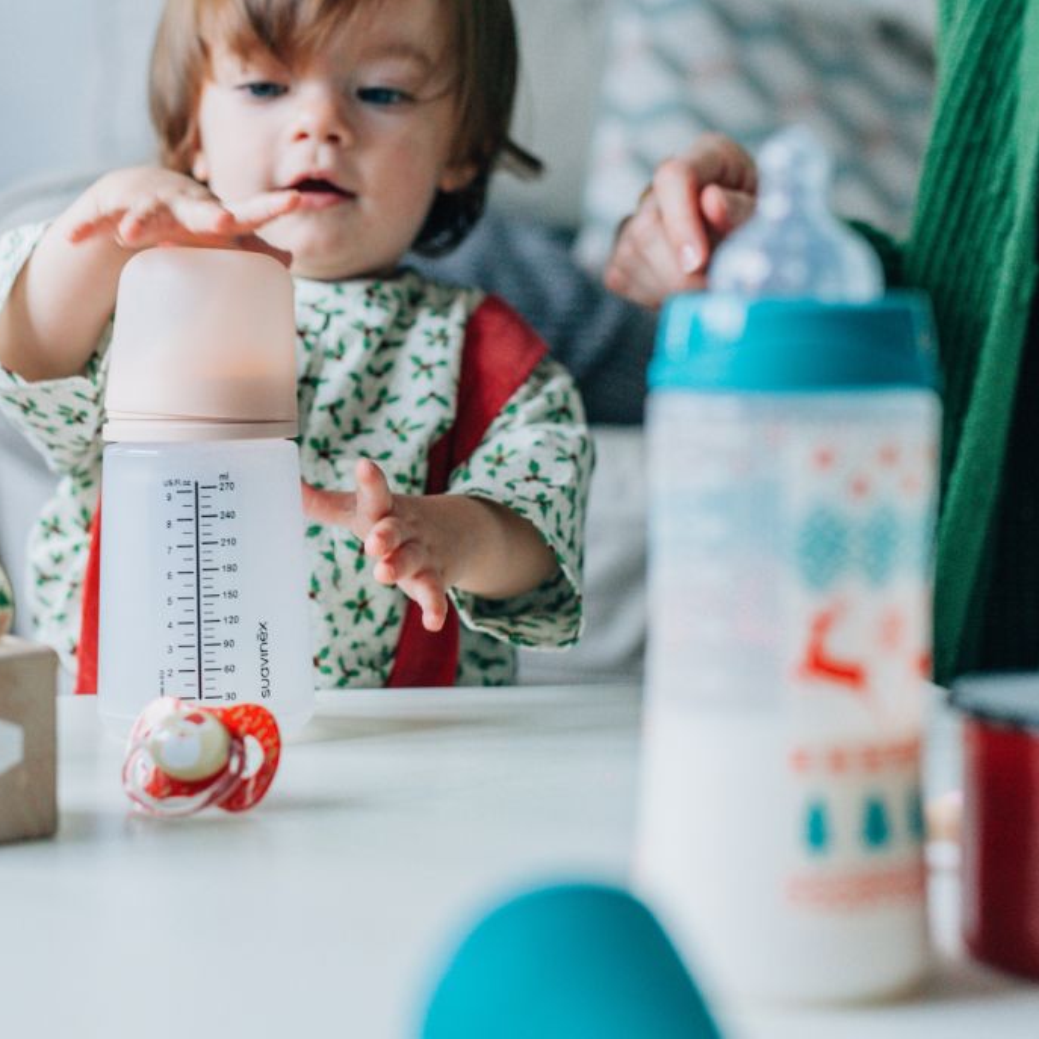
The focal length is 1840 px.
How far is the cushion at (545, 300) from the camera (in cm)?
206.4
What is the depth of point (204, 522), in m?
0.695
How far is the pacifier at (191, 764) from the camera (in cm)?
56.9
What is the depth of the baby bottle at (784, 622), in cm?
39.1
